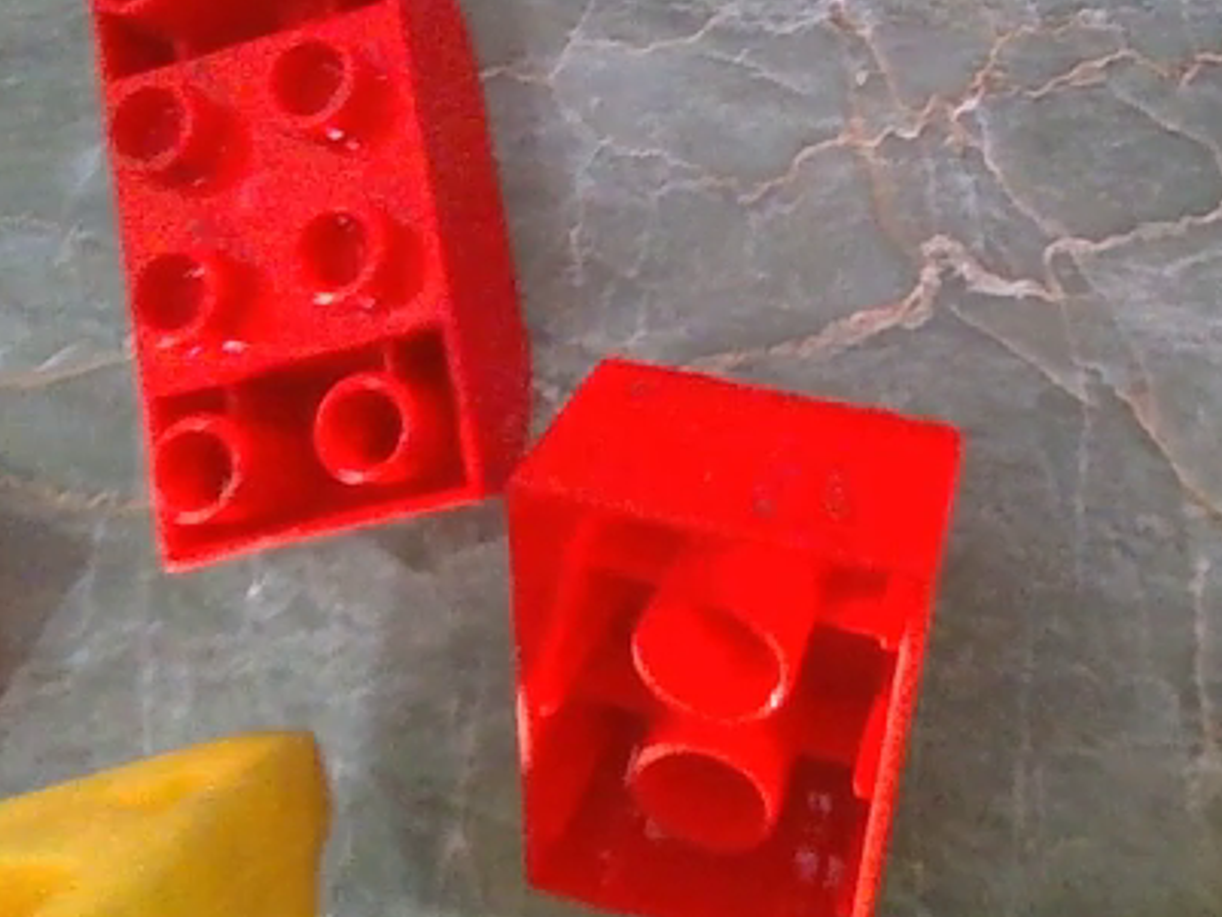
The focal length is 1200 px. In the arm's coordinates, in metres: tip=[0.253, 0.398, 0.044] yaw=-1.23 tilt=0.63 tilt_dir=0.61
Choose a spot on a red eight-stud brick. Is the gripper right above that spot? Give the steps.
Red eight-stud brick: pixel (306, 202)
Where the gripper would land: (807, 775)
Gap right in the image ~ -0.045 m
Gap up in the image ~ 0.051 m
Image right, in the arm's axes = (cos(yaw), sin(yaw)) = (cos(-1.23), sin(-1.23)) = (0.334, -0.942)
Image up, in the arm's axes = (-sin(yaw), cos(yaw)) = (0.942, 0.334)
Move = gap right * image right + gap up * image up = -0.045 * (0.334, -0.942) + 0.051 * (0.942, 0.334) = (0.033, 0.059) m
Goal = tip + move = (0.253, 0.398) + (0.033, 0.059) = (0.286, 0.457) m
Distance to move = sqrt(0.033**2 + 0.059**2) = 0.068 m
Lined up (within 0.02 m)? 0.068 >= 0.02, so no
